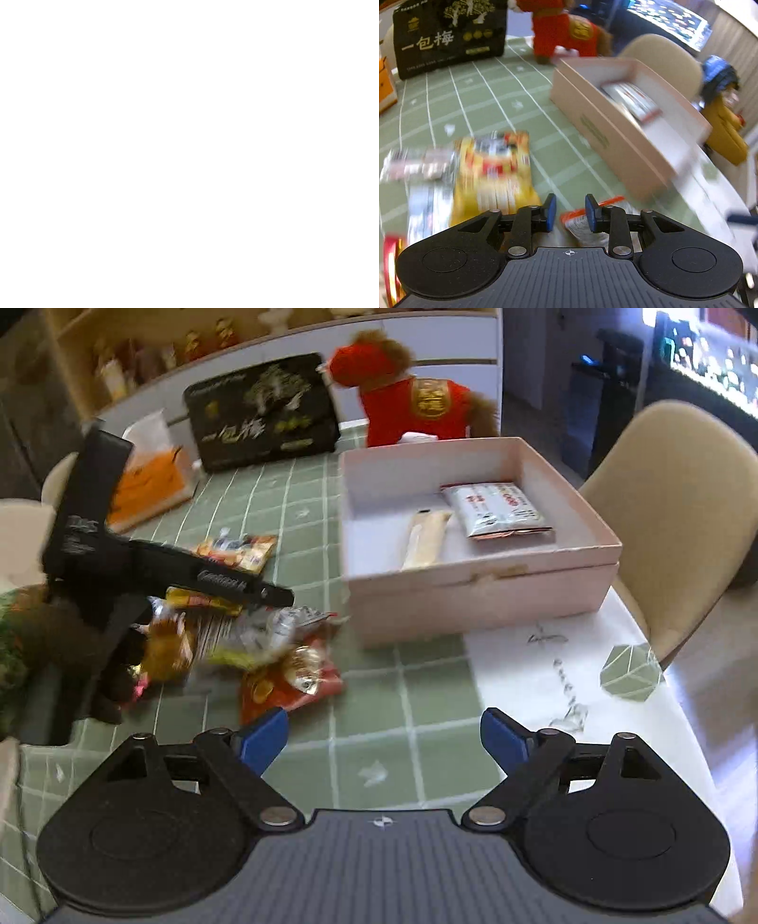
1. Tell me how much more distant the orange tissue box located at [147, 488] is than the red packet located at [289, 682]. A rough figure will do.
Approximately 0.18 meters
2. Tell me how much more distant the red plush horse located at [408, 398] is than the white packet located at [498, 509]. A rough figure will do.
Approximately 0.07 meters
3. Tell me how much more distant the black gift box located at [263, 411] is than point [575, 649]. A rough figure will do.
Approximately 0.20 meters
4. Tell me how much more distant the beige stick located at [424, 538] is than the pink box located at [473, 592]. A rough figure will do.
Approximately 0.09 meters
